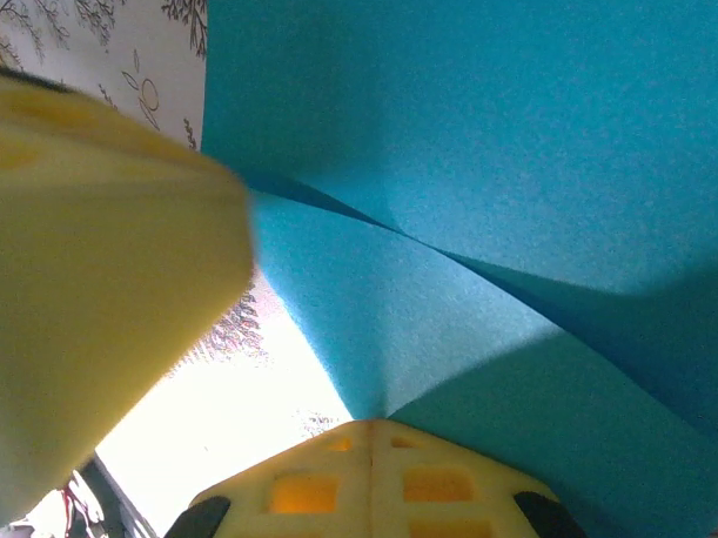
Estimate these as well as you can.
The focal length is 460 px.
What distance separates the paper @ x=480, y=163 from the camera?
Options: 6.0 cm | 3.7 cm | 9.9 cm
6.0 cm
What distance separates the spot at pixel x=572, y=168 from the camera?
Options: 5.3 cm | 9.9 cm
5.3 cm
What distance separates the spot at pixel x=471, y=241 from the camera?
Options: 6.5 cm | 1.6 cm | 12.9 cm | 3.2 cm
6.5 cm
